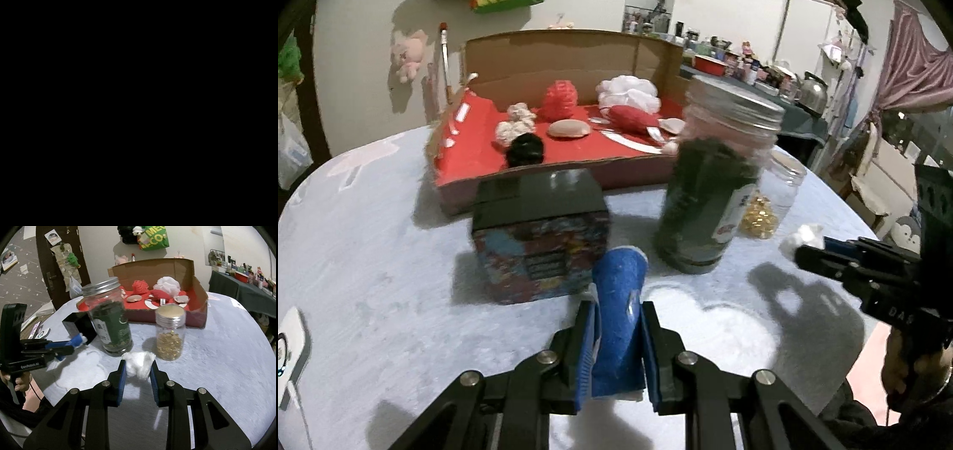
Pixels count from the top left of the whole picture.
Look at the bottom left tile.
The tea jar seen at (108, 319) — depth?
141 mm.

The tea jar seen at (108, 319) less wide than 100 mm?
Yes.

